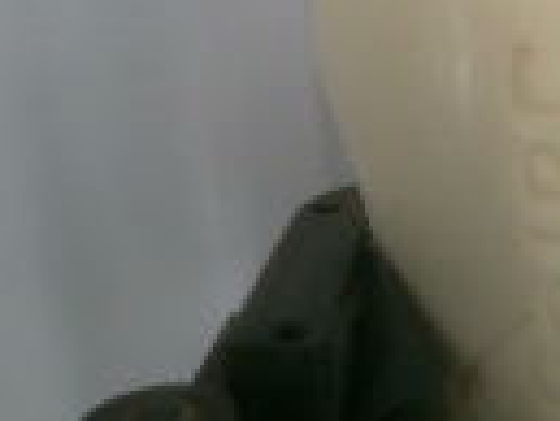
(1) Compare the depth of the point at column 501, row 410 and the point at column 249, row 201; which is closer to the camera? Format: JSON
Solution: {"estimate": "point at column 501, row 410"}
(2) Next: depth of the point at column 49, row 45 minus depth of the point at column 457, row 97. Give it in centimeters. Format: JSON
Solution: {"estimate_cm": 9.5}
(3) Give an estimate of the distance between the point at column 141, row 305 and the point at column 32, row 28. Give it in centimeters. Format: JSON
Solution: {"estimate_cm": 5.1}
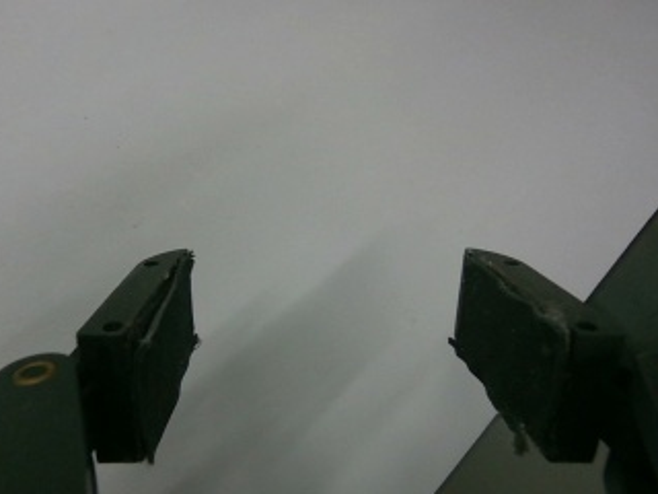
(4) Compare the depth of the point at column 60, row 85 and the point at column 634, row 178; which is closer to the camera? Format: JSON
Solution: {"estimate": "point at column 60, row 85"}
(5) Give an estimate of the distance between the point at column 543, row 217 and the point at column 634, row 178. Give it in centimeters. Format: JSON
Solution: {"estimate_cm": 5.8}
